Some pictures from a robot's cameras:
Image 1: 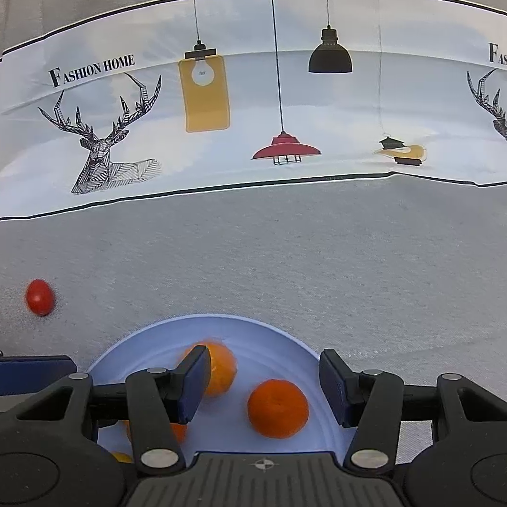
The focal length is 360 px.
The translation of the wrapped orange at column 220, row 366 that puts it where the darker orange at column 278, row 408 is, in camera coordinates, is 3.5 centimeters right, 2.2 centimeters down and 1.4 centimeters back.
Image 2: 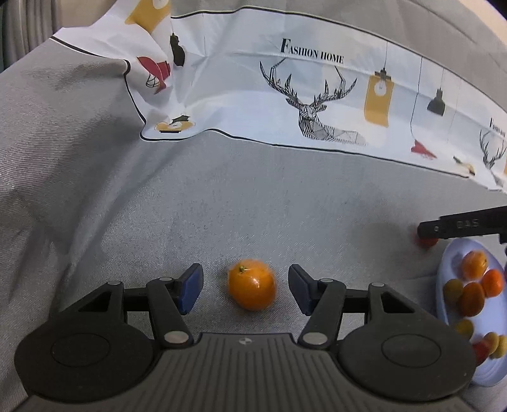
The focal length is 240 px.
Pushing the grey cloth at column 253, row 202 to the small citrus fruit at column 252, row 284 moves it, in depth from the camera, closer
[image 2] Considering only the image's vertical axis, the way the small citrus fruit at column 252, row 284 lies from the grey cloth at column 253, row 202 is down.
